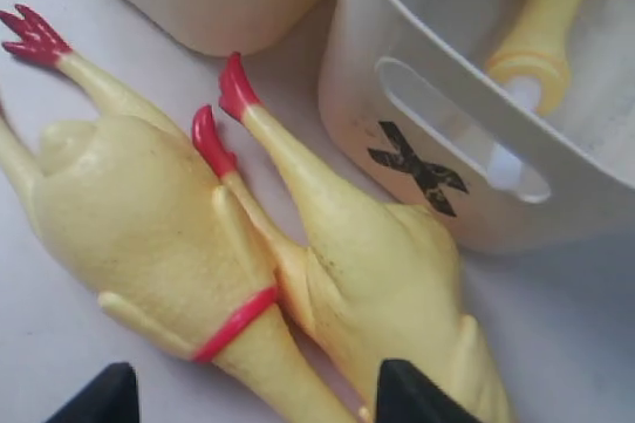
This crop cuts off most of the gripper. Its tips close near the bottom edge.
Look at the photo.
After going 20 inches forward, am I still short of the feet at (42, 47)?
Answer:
No.
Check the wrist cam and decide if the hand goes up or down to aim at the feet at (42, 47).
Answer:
Up.
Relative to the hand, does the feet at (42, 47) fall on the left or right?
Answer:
Left.
